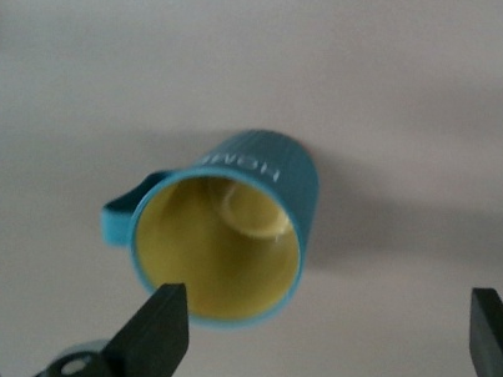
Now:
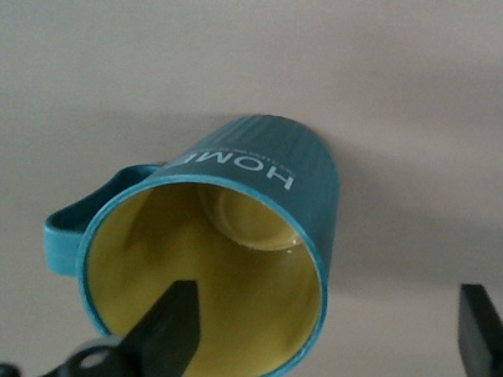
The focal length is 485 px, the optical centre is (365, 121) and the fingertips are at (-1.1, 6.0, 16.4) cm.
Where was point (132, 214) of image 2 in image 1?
[166, 201]
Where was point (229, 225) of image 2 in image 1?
[232, 215]
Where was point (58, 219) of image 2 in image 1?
[112, 204]
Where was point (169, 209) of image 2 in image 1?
[189, 200]
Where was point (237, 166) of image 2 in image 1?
[239, 166]
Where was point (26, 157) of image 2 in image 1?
[76, 166]
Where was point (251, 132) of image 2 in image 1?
[249, 142]
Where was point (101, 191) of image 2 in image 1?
[140, 187]
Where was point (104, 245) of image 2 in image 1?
[146, 223]
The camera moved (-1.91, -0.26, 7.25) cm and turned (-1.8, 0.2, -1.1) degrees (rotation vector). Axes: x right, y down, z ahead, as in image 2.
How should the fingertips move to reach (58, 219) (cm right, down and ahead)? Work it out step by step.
Same point in image 1: (112, 204)
Lens distortion: small
Without the rotation = (112, 204) rotated by (1.8, -0.2, 1.1) degrees = (110, 184)
Parallax in x = 110 - 58 = 52 px
Pixels from centre = 110 - 365 = -255 px
Depth = (focal length * move right - pixels from centre * move ahead) / parallax = (485 * (-1.91) - (-255) * 7.25) / 52 = (-926.35 - (-1848.75)) / 52 = 922.4 / 52 = 17.7 cm
Right of the camera = (x - centre x) * depth / focal length = (58 - 365) * 17.7 / 485 = -11.2 cm
Down from the camera = (y - centre y) * depth / focal length = (219 - 121) * 17.7 / 485 = 3.6 cm
From the fingertips = (right, down, depth) - fingertips = (-11.2, 3.6, 17.7) - (-1.1, 6.0, 16.4) = (-10.1, -2.4, 1.3) cm
Between the fingers? no
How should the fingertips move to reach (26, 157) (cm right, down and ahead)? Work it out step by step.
Same point in image 1: (76, 166)
Lens distortion: small
Without the rotation = (76, 166) rotated by (1.8, -0.2, 1.1) degrees = (74, 145)
Parallax in x = 74 - 26 = 48 px
Pixels from centre = 74 - 365 = -291 px
Depth = (focal length * move right - pixels from centre * move ahead) / parallax = (485 * (-1.91) - (-291) * 7.25) / 48 = (-926.35 - (-2109.75)) / 48 = 1183.4 / 48 = 24.7 cm
Right of the camera ~ -17.5 cm
Down from the camera ~ 1.9 cm
From the fingertips = (right, down, depth) - fingertips = (-17.5, 1.9, 24.7) - (-1.1, 6.0, 16.4) = (-16.4, -4.1, 8.3) cm
Between the fingers? no
